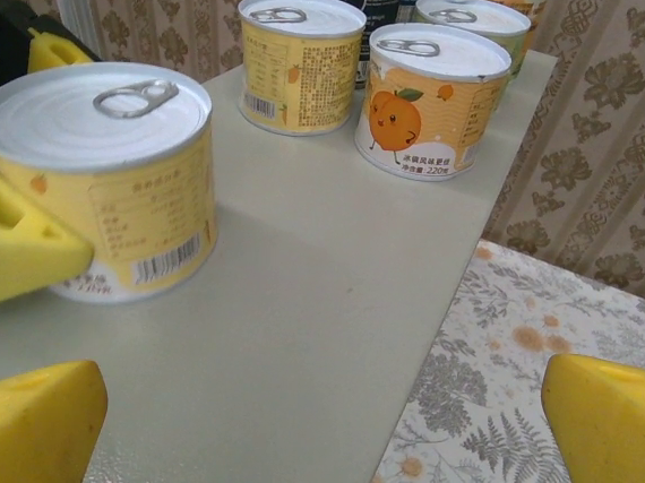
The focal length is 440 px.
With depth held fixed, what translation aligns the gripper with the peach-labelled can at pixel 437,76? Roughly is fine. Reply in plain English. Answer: Go 2 inches right and 2 inches up.
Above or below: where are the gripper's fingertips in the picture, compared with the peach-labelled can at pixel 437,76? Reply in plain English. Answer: The gripper's fingertips appear below the peach-labelled can at pixel 437,76 in the picture.
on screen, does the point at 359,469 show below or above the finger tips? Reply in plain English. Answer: The point at 359,469 appears below the finger tips in the picture.
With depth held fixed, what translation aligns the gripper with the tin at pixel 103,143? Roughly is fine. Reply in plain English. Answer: Go 3 inches left and 1 inch up.
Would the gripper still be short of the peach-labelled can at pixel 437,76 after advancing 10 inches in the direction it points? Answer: no
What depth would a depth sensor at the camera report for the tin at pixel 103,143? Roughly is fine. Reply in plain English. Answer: It's about 5 inches away.
